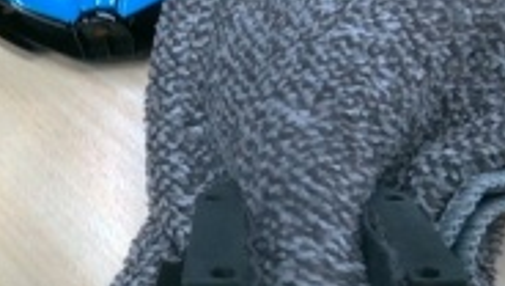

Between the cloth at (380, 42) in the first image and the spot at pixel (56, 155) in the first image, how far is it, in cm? around 8.7 cm
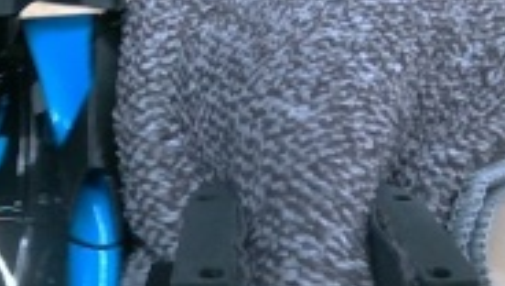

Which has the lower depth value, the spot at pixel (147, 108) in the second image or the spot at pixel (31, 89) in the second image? the spot at pixel (147, 108) in the second image
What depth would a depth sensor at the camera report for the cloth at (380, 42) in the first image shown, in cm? around 8.8 cm
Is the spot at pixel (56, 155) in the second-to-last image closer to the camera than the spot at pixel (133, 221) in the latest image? no
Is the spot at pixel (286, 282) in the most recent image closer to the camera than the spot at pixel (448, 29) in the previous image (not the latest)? yes
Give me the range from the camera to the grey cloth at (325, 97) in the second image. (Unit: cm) around 8.3 cm
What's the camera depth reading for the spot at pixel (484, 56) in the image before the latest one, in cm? around 9.4 cm
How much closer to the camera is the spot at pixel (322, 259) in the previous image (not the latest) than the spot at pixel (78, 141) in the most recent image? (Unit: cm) 3.8 cm
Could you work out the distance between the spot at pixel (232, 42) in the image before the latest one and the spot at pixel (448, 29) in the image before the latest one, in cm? around 3.3 cm
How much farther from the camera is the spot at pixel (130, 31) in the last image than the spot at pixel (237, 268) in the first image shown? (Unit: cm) 3.7 cm
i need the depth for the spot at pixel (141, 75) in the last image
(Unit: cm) around 9.8 cm
